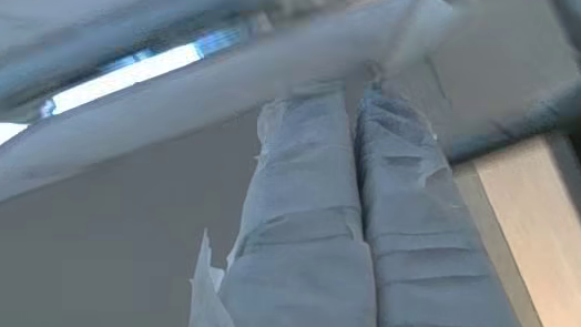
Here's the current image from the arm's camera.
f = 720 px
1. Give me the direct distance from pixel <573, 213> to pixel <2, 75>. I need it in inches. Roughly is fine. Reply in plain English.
The 3D distance between pixel <573, 213> and pixel <2, 75> comes to 15 inches.
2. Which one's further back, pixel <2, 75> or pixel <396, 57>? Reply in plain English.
Between pixel <2, 75> and pixel <396, 57>, the greater distance from the camera belongs to pixel <396, 57>.
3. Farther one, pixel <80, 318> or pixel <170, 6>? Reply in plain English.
In terms of distance to the camera, between pixel <80, 318> and pixel <170, 6> the larger belongs to pixel <80, 318>.
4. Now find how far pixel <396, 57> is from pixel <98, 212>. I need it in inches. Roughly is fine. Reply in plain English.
In the real scene, pixel <98, 212> and pixel <396, 57> are separated by 11 inches, point to point.
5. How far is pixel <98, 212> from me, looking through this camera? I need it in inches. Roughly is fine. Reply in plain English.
From where the picture was taken, pixel <98, 212> is about 24 inches away.
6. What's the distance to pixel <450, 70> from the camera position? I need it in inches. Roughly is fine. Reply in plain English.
Pixel <450, 70> has a depth from the camera of 22 inches.
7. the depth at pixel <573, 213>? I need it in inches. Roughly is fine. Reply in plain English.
The range from the camera to pixel <573, 213> is 18 inches.
